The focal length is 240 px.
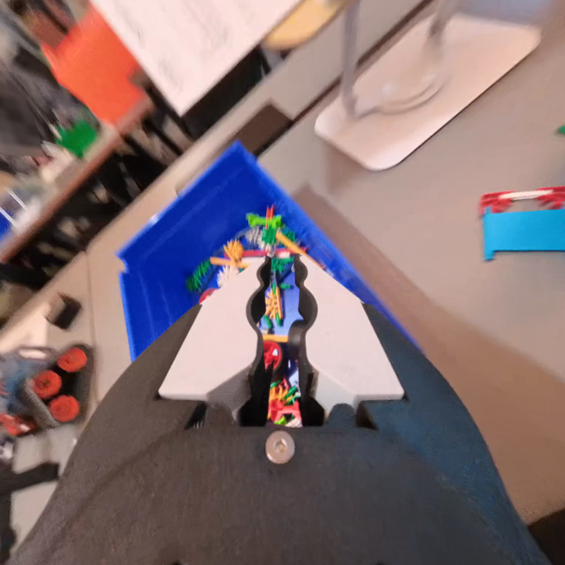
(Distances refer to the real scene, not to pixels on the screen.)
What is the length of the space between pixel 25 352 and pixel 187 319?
2.264 ft

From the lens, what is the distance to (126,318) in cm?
25.0

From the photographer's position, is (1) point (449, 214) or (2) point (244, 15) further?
(1) point (449, 214)

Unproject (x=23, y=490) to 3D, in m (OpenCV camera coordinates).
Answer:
(-0.423, 0.340, 0.386)

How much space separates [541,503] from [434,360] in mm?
104

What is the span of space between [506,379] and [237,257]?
30.4 centimetres

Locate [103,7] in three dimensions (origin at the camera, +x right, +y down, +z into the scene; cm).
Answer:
(-13.8, -21.2, 18.2)

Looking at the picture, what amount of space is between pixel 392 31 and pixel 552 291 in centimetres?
44.2

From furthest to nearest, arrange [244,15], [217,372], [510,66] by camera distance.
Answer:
[510,66], [244,15], [217,372]

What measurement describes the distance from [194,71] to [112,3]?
73 millimetres

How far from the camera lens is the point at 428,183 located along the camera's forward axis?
26.7 cm

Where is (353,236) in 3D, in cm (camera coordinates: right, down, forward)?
(8.6, -5.5, 28.5)

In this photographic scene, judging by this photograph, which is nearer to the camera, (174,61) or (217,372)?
(217,372)

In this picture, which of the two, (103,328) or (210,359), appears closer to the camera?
(210,359)

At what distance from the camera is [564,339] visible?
182 mm

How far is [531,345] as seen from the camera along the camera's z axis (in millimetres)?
189

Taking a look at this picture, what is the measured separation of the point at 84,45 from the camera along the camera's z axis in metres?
1.060

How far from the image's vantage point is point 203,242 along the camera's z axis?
1.131 ft

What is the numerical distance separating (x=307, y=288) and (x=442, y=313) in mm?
183

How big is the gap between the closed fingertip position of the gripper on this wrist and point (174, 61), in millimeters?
190

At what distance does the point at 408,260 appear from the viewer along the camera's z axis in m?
0.249

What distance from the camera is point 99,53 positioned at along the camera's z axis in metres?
1.092

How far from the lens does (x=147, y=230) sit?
29.8 centimetres

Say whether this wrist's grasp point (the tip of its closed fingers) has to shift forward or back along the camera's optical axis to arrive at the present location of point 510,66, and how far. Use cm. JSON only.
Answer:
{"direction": "forward", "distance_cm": 11.6}

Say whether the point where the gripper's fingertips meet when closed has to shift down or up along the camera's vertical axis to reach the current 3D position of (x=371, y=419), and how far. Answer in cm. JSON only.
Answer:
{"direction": "down", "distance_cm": 4.9}

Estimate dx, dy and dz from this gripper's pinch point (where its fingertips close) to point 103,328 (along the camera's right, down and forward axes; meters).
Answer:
(-0.329, 0.101, 0.284)

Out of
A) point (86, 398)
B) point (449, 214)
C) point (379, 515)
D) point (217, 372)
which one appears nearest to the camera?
point (379, 515)
